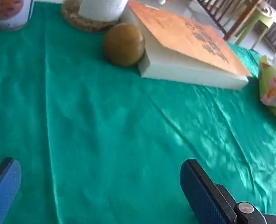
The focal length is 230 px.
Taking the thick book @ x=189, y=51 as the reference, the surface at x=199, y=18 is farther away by 1.641 meters.
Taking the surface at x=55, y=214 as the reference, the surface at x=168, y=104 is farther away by 0.117 meters.
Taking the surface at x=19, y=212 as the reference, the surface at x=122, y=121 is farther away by 0.085 meters.
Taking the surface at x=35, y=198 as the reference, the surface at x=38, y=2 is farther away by 0.119 meters.
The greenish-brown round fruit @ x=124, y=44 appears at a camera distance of 0.233 meters.
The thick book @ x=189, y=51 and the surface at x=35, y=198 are 0.236 meters apart.
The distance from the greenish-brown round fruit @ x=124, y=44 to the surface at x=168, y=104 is 0.084 meters.
